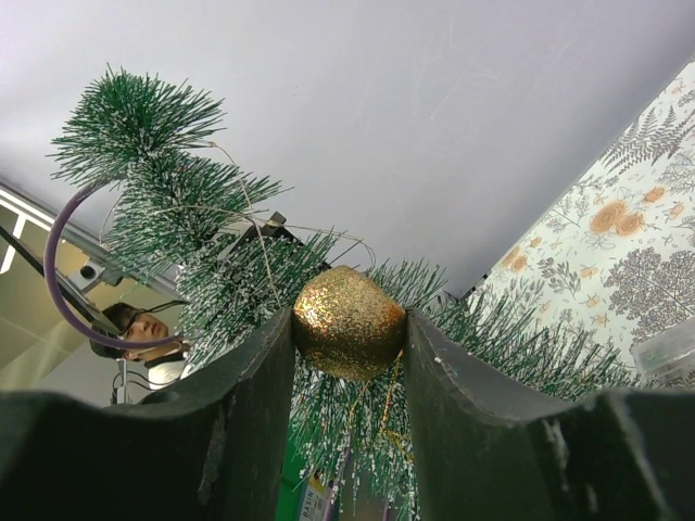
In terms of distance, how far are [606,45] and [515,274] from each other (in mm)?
350

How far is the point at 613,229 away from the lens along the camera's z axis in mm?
481

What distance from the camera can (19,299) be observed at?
3.064 metres

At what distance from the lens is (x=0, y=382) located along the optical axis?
3390 mm

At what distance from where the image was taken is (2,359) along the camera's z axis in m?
3.301

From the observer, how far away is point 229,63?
0.655 m

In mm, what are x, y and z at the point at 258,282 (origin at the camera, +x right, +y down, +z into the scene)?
(-44, 8, 202)

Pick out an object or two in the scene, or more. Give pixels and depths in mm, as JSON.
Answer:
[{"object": "glittery gold ornament", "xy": [348, 320], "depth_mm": 130}]

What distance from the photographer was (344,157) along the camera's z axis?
0.703m

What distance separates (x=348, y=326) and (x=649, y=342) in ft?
1.135

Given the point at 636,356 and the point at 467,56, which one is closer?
the point at 636,356

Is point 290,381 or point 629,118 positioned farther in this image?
point 629,118

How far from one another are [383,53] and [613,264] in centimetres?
42.9

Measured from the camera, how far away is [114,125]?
0.627 ft

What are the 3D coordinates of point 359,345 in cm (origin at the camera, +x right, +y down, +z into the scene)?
(0.2, 2.4, 12.9)

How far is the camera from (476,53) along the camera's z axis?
61.8 centimetres

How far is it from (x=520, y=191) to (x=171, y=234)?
628 mm

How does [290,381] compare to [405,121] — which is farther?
[405,121]
